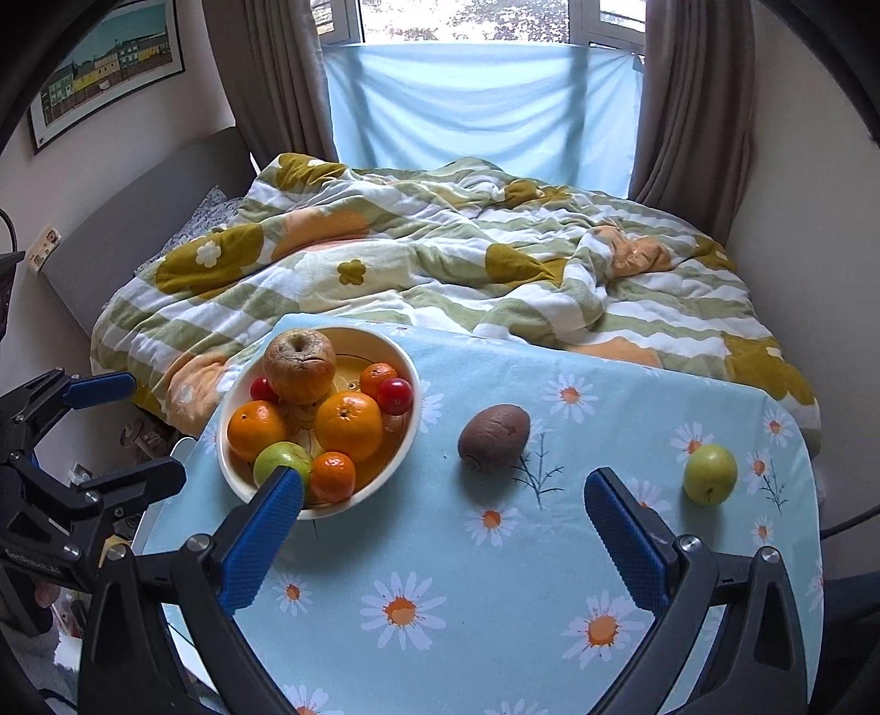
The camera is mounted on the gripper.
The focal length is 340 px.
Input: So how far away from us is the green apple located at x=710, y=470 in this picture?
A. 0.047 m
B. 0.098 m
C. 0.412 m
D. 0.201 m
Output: D. 0.201 m
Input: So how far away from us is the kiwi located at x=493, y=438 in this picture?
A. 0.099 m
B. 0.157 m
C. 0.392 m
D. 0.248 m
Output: D. 0.248 m
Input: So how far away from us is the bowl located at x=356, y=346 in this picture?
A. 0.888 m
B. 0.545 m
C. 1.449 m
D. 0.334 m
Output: D. 0.334 m
